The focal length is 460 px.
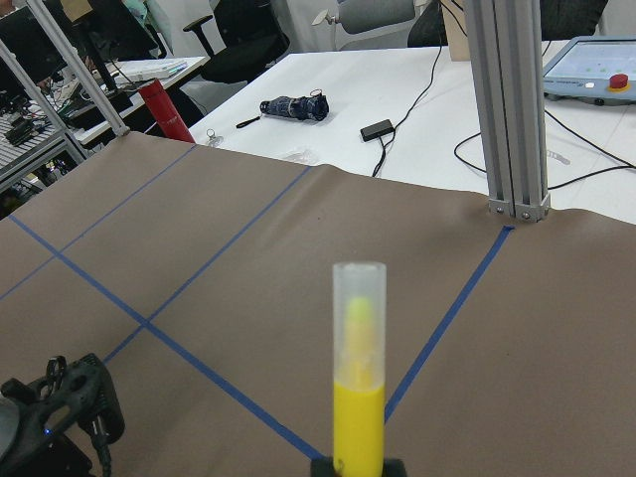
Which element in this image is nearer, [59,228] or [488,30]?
[488,30]

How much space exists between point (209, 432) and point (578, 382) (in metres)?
0.380

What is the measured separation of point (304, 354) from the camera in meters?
0.545

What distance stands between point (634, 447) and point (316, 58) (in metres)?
1.501

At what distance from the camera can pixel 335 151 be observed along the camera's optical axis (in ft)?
3.549

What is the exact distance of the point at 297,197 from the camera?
799 mm

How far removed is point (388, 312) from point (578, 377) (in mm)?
205

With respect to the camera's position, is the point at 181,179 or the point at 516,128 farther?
the point at 181,179

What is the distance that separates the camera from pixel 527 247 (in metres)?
0.544

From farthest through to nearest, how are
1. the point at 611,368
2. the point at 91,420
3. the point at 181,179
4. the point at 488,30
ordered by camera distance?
the point at 181,179
the point at 488,30
the point at 611,368
the point at 91,420

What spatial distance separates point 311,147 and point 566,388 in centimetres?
84.4

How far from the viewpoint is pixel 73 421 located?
349 millimetres

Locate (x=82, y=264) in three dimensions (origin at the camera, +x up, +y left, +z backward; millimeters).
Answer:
(-54, 456, -889)

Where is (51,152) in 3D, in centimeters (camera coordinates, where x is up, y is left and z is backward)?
(33.2, 105.1, -180.0)

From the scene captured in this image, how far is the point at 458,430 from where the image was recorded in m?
0.420

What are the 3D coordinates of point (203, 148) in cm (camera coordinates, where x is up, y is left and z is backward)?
(21.1, 27.5, -109.7)

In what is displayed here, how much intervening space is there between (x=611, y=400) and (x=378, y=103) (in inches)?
36.77

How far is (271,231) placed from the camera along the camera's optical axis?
29.65 inches

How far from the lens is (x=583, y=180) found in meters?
0.739

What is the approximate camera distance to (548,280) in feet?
1.646

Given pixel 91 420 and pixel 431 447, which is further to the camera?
pixel 431 447

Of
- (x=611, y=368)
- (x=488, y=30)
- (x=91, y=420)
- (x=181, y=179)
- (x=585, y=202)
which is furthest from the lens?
(x=181, y=179)

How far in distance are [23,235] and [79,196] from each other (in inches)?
6.07
